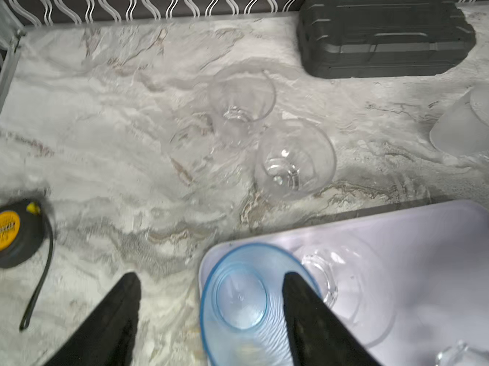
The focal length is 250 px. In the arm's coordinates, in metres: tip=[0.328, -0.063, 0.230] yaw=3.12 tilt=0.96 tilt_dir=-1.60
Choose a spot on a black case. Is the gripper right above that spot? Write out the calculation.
Black case: at (392, 31)
Going straight down, the gripper lands at: (211, 287)
Error right in the image ~ 0.274 m
Error up in the image ~ 0.321 m
Image right, in the arm's axes = (cos(yaw), sin(yaw)) = (cos(3.12), sin(3.12)) = (-1.000, 0.022)
Image up, in the arm's axes = (-sin(yaw), cos(yaw)) = (-0.022, -1.000)
Move = error right * image right + error up * image up = 0.274 * (-1.000, 0.022) + 0.321 * (-0.022, -1.000) = (-0.281, -0.315) m
Target = tip + move = (0.328, -0.063) + (-0.281, -0.315) = (0.047, -0.378) m
Distance to move = sqrt((-0.281)**2 + (-0.315)**2) = 0.422 m
Lined up (within 0.02 m)? 0.422 >= 0.02, so no
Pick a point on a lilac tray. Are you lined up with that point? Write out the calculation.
Lilac tray: at (468, 292)
Going straight down, the gripper lands at: (211, 287)
Error right in the image ~ 0.298 m
Error up in the image ~ -0.004 m
Image right, in the arm's axes = (cos(yaw), sin(yaw)) = (cos(3.12), sin(3.12)) = (-1.000, 0.022)
Image up, in the arm's axes = (-sin(yaw), cos(yaw)) = (-0.022, -1.000)
Move = error right * image right + error up * image up = 0.298 * (-1.000, 0.022) + (-0.004) * (-0.022, -1.000) = (-0.298, 0.011) m
Target = tip + move = (0.328, -0.063) + (-0.298, 0.011) = (0.030, -0.052) m
Distance to move = sqrt((-0.298)**2 + 0.011**2) = 0.298 m
Lined up (within 0.02 m)? 0.298 >= 0.02, so no
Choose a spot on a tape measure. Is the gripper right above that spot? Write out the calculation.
Tape measure: at (10, 232)
Going straight down, the gripper lands at: (211, 287)
Error right in the image ~ -0.230 m
Error up in the image ~ 0.053 m
Image right, in the arm's axes = (cos(yaw), sin(yaw)) = (cos(3.12), sin(3.12)) = (-1.000, 0.022)
Image up, in the arm's axes = (-sin(yaw), cos(yaw)) = (-0.022, -1.000)
Move = error right * image right + error up * image up = -0.230 * (-1.000, 0.022) + 0.053 * (-0.022, -1.000) = (0.229, -0.058) m
Target = tip + move = (0.328, -0.063) + (0.229, -0.058) = (0.557, -0.121) m
Distance to move = sqrt(0.229**2 + (-0.058)**2) = 0.236 m
Lined up (within 0.02 m)? 0.236 >= 0.02, so no
